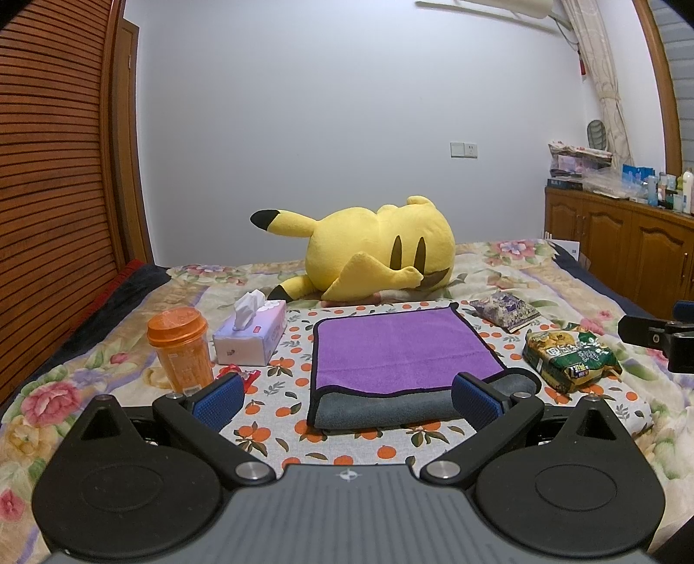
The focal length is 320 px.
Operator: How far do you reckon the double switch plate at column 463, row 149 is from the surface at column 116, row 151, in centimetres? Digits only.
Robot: 175.4
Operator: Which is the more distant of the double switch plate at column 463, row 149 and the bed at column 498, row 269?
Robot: double switch plate
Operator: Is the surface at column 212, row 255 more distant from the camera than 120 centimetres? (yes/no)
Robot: Yes.
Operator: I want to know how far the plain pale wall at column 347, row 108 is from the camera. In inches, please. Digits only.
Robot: 62.7
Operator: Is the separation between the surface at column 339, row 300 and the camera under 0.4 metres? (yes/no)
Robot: No.
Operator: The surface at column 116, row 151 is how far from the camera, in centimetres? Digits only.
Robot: 73.5
